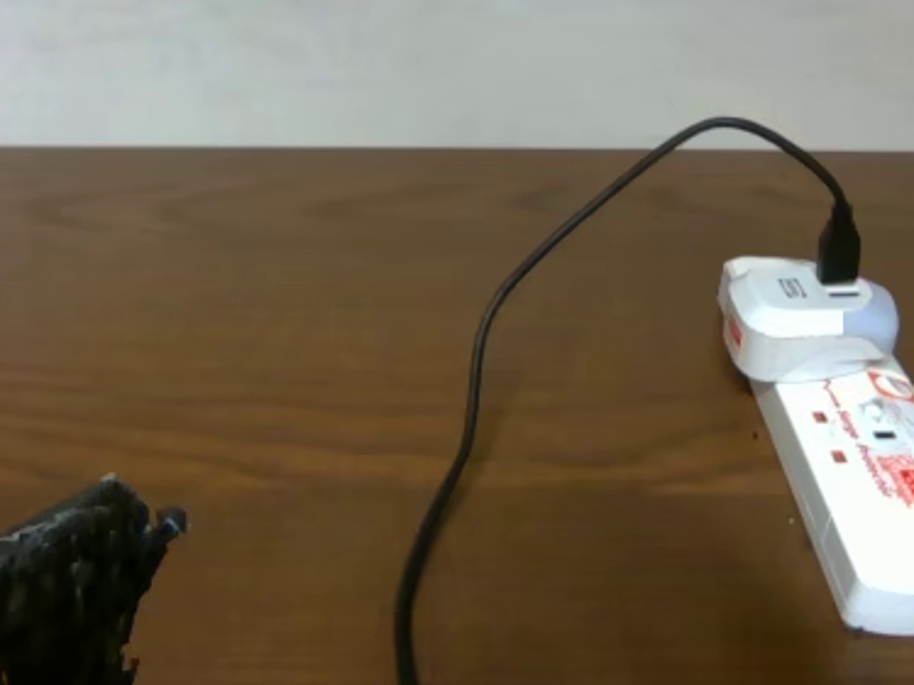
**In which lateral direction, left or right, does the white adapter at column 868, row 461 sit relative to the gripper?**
Right

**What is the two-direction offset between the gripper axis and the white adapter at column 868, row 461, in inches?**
5.1 inches right and 4.7 inches down

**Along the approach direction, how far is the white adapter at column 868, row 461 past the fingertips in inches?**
6.7 inches

